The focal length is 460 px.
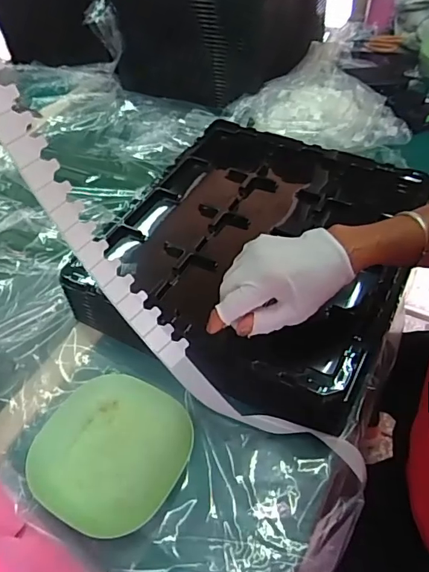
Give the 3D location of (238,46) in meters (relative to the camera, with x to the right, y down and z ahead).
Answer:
(0.056, -0.555, 1.078)

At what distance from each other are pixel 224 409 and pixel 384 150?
1.809 ft

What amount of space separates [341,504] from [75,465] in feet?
0.841

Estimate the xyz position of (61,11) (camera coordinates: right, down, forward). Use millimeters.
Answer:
(-338, -608, 1022)

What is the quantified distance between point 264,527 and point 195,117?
0.689m

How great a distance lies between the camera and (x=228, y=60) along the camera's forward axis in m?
1.102

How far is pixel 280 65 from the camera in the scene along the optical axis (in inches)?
45.61

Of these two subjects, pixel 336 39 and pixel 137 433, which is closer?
pixel 137 433

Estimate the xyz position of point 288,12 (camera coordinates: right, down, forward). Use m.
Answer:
(0.165, -0.615, 1.047)

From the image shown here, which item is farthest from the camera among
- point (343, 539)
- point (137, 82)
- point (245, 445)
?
point (137, 82)

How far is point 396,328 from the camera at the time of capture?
59.7cm

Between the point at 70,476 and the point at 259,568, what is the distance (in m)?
0.194

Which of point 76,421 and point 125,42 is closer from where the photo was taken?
point 76,421

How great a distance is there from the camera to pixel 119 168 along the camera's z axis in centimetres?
81.4

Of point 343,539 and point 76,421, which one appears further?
point 76,421

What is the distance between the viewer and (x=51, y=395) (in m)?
0.506

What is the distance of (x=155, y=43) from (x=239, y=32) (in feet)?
0.636

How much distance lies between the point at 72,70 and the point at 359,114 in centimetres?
61.2

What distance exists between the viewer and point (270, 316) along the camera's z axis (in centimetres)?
41.4

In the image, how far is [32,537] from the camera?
0.406 m

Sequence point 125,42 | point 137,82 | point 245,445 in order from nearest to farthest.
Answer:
1. point 245,445
2. point 125,42
3. point 137,82

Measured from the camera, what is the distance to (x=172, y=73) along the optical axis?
3.544 feet

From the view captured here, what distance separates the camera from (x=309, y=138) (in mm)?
779
